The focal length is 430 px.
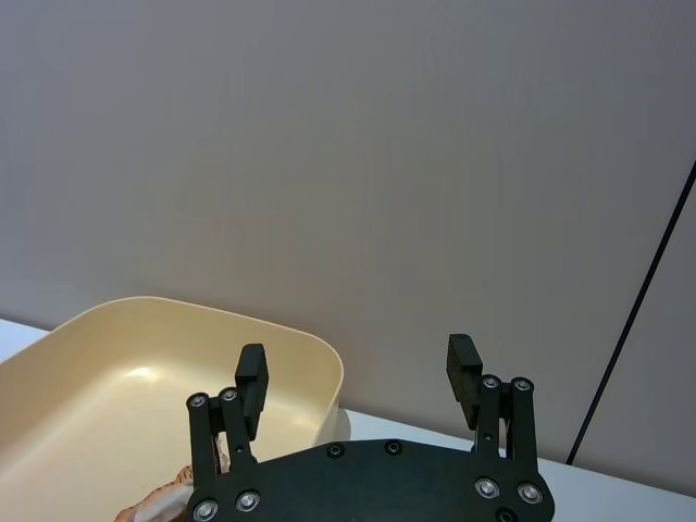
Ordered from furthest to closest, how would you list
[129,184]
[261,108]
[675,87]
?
1. [129,184]
2. [261,108]
3. [675,87]

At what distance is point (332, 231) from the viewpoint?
0.324m

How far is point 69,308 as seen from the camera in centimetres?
46.0

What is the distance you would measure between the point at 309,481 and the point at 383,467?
0.020m

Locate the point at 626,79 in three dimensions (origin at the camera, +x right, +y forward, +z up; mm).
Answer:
(156, 237, 101)

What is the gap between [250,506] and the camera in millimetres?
104

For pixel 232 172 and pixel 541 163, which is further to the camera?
pixel 232 172

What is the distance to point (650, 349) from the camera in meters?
0.302

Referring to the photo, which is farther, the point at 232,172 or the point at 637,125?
the point at 232,172

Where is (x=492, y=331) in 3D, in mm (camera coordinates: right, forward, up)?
(112, 329, -54)

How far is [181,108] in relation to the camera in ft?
1.005

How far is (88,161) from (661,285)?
17.43 inches

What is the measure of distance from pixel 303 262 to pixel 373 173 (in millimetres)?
97

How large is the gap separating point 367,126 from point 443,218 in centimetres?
8.1

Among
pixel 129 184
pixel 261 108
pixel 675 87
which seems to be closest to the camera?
pixel 675 87

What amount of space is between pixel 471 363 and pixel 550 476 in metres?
0.267

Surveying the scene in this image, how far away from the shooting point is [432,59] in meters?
0.254

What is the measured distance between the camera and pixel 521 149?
0.859 feet

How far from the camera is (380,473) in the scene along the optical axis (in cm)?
11.1

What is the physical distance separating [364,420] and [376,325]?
100 mm

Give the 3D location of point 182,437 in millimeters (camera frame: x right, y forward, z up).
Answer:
(-140, 362, -150)

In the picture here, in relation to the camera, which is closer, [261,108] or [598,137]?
[598,137]

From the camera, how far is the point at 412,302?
1.102 feet
